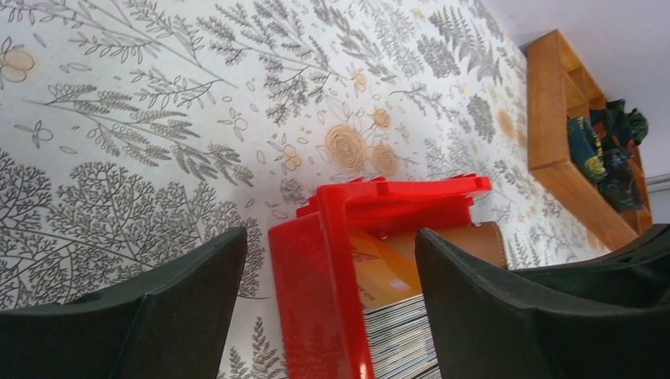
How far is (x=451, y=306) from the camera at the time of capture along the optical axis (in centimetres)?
10.5

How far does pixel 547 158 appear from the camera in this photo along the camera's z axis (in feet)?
1.439

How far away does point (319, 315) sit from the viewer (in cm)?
16.9

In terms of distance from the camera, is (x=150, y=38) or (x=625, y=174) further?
(x=625, y=174)

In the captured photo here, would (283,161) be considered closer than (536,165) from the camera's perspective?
Yes

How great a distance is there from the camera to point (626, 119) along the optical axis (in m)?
0.531

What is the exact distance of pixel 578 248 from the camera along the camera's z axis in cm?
49.5

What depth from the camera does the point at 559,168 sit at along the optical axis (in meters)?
0.428

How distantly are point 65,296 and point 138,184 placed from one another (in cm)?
5.8

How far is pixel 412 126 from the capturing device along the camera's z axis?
0.321m

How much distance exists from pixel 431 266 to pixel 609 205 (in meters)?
0.486

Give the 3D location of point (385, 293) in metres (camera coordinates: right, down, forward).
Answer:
(0.022, 0.046, 0.155)

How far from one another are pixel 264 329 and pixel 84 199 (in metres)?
0.113

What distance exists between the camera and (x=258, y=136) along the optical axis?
22.0 cm

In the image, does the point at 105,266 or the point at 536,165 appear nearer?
the point at 105,266

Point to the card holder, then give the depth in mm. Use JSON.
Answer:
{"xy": [482, 236], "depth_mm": 241}

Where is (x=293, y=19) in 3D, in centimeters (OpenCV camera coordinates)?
(-3.4, -13.5, 26.3)

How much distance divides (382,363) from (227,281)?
74mm

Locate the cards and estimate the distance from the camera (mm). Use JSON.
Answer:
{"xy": [403, 336], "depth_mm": 154}
